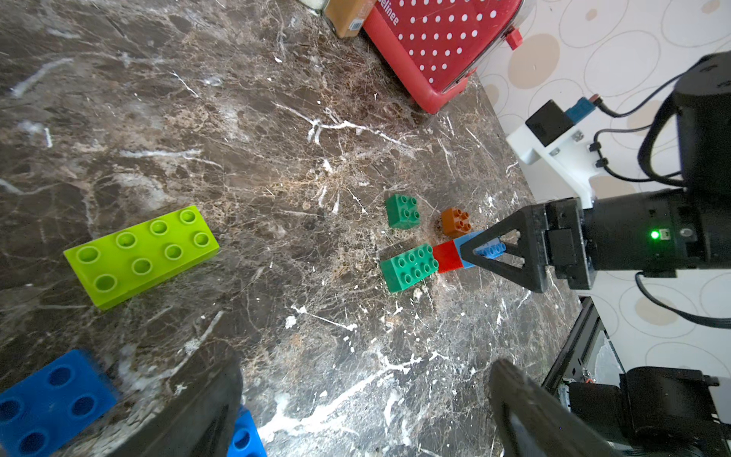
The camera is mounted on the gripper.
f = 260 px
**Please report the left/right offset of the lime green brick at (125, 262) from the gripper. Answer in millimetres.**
left: 130mm

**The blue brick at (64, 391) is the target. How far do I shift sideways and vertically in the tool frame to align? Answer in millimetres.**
left: 134mm and down: 25mm

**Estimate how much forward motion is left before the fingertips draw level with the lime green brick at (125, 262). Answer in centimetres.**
~5.6cm

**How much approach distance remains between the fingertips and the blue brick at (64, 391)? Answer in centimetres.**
~0.9cm

